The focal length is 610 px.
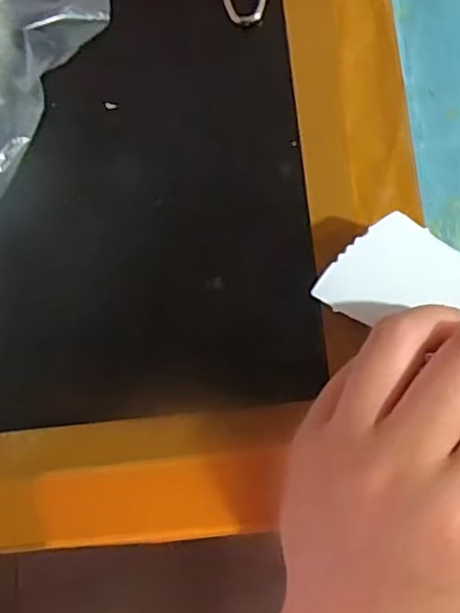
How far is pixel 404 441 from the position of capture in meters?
0.16

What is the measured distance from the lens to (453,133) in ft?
0.74

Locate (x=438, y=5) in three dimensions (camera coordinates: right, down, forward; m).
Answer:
(0.081, -0.114, 0.237)

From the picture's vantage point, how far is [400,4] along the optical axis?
243mm

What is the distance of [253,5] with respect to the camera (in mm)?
259

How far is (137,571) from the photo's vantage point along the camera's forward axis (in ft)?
3.21

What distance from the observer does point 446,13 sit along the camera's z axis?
23.5cm

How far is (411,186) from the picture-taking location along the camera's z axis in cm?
22.7

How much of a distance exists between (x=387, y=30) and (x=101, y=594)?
0.93 metres

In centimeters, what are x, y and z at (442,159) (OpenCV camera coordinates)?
(7.9, -5.4, 22.4)

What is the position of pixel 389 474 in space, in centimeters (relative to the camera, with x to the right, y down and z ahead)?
(4.3, 4.5, 15.7)

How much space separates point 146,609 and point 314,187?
0.92m

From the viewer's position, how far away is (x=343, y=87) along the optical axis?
0.799ft

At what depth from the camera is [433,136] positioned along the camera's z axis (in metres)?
0.23
